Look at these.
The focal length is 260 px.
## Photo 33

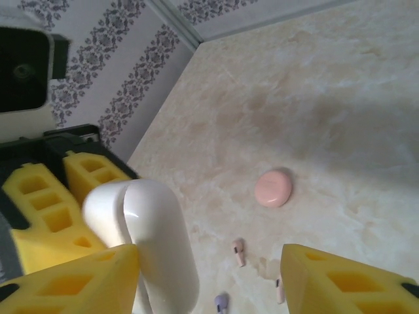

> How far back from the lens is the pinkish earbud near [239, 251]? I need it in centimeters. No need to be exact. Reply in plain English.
From the viewpoint of this photo, the pinkish earbud near [239, 251] is 32 cm away.
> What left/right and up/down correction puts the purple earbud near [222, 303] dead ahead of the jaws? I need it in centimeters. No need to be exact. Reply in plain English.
Lining up the fingers on the purple earbud near [222, 303] means moving them 1 cm right and 21 cm down.
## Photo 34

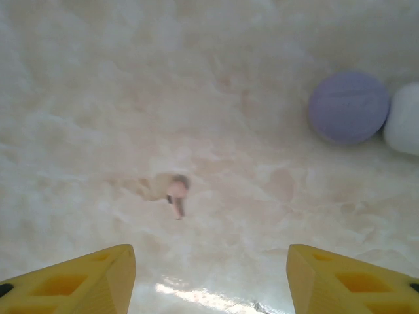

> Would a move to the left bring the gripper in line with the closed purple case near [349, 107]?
No.
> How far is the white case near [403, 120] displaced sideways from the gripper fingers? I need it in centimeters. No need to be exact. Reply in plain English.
Centering the tool tip on the white case near [403, 120] calls for a sideways translation of 12 cm right.
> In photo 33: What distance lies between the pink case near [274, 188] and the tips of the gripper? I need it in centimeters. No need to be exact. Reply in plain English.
The gap from the gripper tips to the pink case near [274, 188] is around 24 cm.
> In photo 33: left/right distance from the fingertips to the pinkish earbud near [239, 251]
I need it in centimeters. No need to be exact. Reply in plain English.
The lateral move that lines the hand up with the pinkish earbud near [239, 251] is 4 cm right.
